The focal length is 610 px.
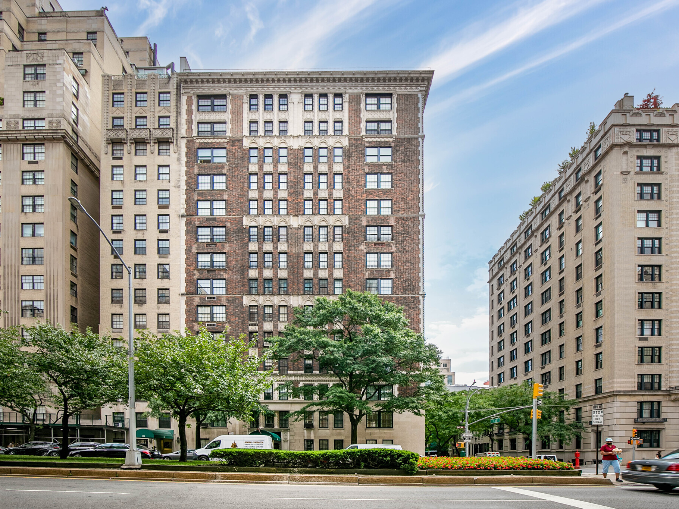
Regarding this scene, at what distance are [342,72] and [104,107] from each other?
995 inches

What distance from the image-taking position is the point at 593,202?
6611cm

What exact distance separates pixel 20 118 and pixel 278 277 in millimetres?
30536

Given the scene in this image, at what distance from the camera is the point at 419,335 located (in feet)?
166

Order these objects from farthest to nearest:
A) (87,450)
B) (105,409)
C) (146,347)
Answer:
1. (105,409)
2. (87,450)
3. (146,347)

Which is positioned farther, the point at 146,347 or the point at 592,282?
the point at 592,282

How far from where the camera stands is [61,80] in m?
61.4

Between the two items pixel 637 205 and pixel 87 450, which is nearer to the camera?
pixel 87 450

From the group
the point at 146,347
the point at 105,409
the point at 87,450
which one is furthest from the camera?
the point at 105,409

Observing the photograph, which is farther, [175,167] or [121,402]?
[175,167]

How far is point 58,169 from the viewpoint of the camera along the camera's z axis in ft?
199

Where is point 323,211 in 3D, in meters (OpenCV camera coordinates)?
(-1.67, -4.35, 62.83)

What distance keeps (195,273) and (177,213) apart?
6.41 metres

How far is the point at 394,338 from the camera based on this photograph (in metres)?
48.3

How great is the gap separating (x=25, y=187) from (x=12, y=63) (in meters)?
13.2

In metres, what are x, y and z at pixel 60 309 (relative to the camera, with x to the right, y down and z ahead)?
(-26.41, 5.22, 58.06)

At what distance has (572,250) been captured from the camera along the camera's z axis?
236 feet

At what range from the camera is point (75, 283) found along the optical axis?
61369 mm

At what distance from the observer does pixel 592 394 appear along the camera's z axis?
2495 inches

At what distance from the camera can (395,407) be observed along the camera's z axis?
49561 mm

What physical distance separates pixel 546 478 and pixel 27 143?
191 feet

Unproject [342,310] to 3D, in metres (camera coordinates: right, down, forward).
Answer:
(0.26, 4.59, 50.85)

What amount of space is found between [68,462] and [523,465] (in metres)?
20.1
